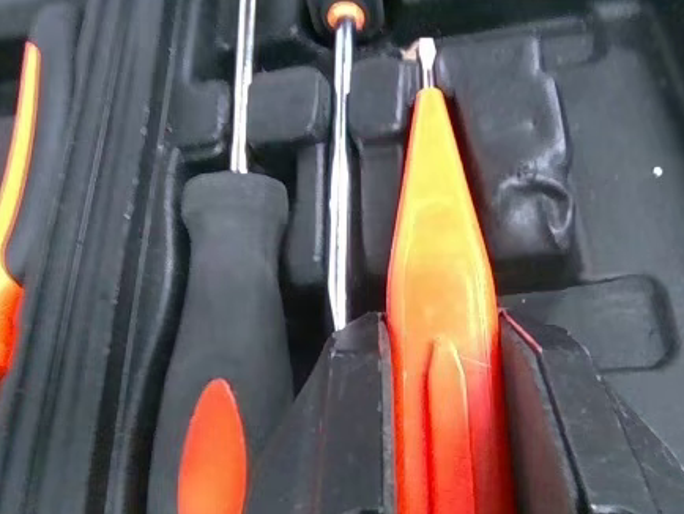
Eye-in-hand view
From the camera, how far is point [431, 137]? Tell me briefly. About 118 mm.
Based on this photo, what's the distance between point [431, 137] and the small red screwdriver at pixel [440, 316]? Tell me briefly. Roughly 43 mm in a straight line.
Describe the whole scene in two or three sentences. Several hand tools with black and orange parts lie in a molded black plastic case. Two dark gripper jaws reach in from the bottom, on either side of a tapered orange tool with a metal tip. Part of another orange and black handle shows at the left edge.
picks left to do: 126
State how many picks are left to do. There are 126 picks left to do.
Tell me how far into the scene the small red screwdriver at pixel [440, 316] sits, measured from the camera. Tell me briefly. 88 mm from the camera.
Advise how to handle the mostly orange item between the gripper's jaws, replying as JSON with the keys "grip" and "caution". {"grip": "Hold it firmly around the wide orange body", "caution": "Keep the narrow metal tip pointed away from people and avoid knocking it against the case"}
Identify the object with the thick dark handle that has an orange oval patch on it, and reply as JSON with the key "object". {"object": "screwdriver"}
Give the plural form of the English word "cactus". Cacti (or cactuses)
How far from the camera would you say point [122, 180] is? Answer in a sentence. It's roughly 130 mm from the lens.
